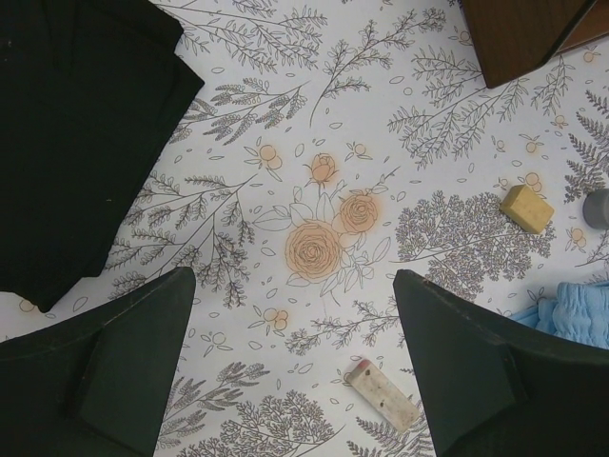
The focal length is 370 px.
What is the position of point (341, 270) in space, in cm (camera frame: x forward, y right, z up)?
(25.8, 3.0, -2.7)

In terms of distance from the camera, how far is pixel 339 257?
257mm

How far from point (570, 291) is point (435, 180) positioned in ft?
0.388

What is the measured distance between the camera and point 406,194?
26.5 centimetres

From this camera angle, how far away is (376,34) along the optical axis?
25.7 centimetres

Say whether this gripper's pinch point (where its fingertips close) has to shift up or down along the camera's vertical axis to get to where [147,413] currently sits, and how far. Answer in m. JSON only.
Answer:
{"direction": "down", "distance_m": 0.034}

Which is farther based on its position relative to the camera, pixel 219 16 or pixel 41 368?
pixel 219 16

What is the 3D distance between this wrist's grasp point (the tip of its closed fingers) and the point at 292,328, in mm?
114

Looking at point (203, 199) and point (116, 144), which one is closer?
point (116, 144)

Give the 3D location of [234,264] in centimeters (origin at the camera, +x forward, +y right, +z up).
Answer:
(24.5, -4.1, -2.1)

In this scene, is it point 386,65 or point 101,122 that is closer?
point 101,122

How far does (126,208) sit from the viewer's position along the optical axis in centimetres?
22.5

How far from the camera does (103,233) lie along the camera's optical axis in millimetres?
220

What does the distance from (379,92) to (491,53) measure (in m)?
0.084

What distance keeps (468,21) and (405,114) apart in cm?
8.5

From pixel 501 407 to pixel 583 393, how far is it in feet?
0.076

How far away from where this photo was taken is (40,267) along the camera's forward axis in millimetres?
213

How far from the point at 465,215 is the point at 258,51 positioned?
0.186 m

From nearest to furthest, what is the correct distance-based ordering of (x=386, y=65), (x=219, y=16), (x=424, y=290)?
1. (x=424, y=290)
2. (x=219, y=16)
3. (x=386, y=65)

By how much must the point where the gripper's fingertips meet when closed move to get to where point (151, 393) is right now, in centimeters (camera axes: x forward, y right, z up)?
(-4.0, -4.1, -3.0)

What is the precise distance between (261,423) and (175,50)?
250mm

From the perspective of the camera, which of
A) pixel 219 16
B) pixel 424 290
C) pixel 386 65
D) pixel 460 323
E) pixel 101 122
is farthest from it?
pixel 386 65

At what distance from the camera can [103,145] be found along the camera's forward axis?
0.215 metres

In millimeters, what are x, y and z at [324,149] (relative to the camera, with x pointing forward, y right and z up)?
(253, 19, 56)

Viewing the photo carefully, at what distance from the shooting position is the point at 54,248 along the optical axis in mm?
213

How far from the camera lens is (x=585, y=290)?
249mm

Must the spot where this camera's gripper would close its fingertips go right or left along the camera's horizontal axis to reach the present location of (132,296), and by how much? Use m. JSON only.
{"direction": "left", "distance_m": 0.047}
